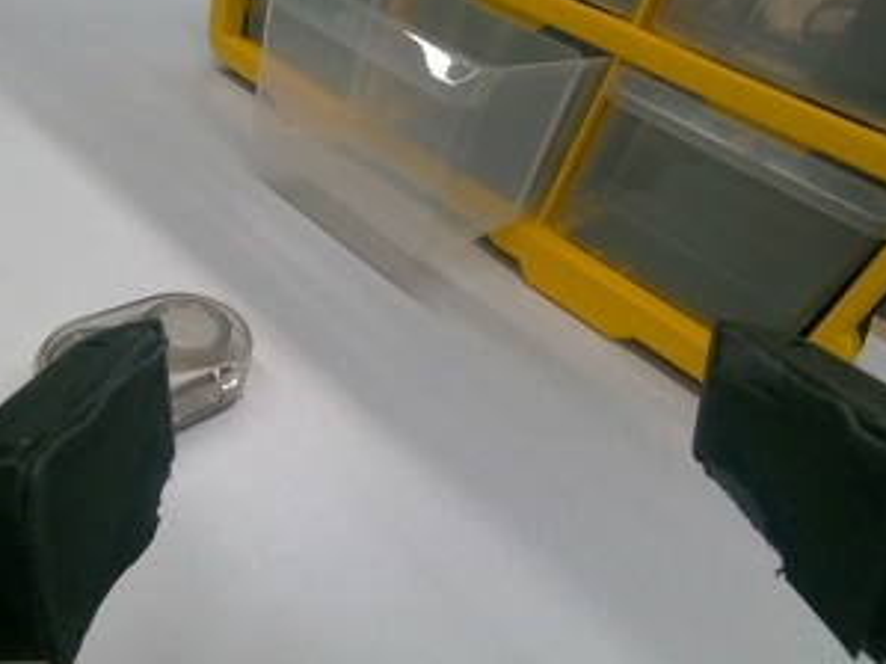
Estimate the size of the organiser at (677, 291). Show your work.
True size ≈ 10.8 cm
Opposite edges: (592, 160), (846, 280)
Apparent size = sqrt((846 - 592)^2 + (280 - 160)^2) = 281 px
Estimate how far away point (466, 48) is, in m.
0.286
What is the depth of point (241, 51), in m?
0.403
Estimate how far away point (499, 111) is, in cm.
22.8
